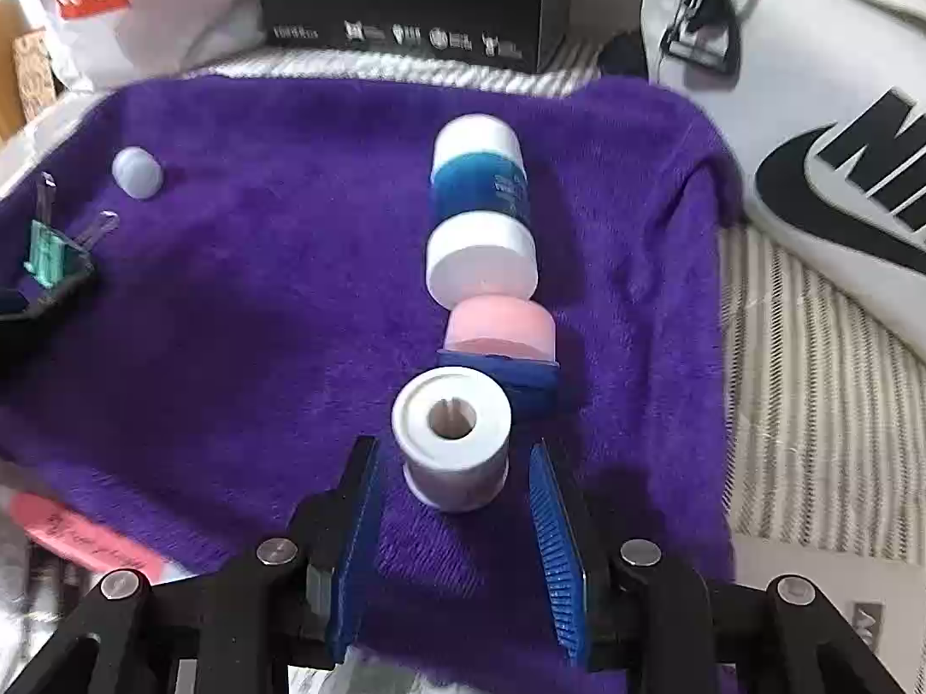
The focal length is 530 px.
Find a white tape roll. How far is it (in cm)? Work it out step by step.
Position in the image: (450, 421)
Edges: (396, 439), (507, 439)
Size in the image = 507 − 396 = 111 px
Real size ≈ 2.7 cm
Distance from the camera = focal length × real size / size in the image = 530 × 2.7 / 111 = 12.9 cm
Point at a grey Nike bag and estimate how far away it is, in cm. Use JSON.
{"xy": [858, 8], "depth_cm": 12.4}
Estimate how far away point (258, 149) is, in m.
0.248
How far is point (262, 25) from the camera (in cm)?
34.1
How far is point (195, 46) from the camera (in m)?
0.325
